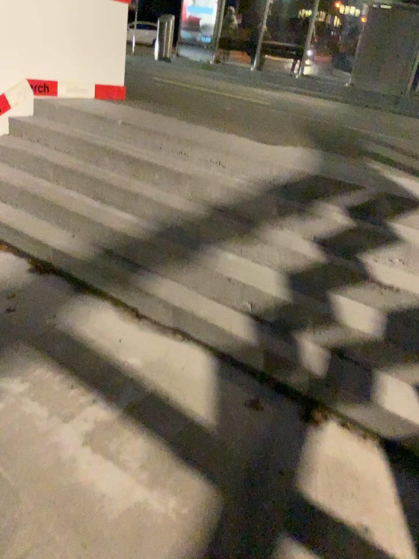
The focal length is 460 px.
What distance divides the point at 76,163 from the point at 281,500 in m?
2.91

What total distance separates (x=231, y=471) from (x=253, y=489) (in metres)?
0.11

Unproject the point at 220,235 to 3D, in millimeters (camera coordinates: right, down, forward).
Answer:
(75, -239, 2947)

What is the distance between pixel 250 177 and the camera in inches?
128

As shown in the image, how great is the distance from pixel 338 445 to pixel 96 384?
44.0 inches

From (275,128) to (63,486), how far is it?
416cm

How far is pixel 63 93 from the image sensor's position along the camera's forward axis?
4609mm

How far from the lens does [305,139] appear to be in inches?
185

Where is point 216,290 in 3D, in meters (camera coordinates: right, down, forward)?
(0.04, 0.10, 2.66)

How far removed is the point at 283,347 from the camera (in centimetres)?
233

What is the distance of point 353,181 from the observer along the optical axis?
10.3 feet

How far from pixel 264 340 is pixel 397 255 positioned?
2.97ft

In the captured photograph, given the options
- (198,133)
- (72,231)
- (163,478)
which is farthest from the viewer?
(198,133)

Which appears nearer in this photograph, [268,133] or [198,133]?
[198,133]

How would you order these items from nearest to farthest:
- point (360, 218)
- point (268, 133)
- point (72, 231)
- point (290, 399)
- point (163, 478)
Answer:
point (163, 478)
point (290, 399)
point (360, 218)
point (72, 231)
point (268, 133)

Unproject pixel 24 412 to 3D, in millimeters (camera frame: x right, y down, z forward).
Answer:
(-767, 578, 1918)

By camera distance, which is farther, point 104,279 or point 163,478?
point 104,279

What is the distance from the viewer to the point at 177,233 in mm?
3043

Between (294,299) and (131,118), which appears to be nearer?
(294,299)

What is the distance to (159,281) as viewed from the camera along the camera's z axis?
274 cm

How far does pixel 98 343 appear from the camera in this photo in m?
2.42

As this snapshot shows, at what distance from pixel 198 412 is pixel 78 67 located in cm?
399

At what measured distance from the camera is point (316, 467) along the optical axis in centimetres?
190
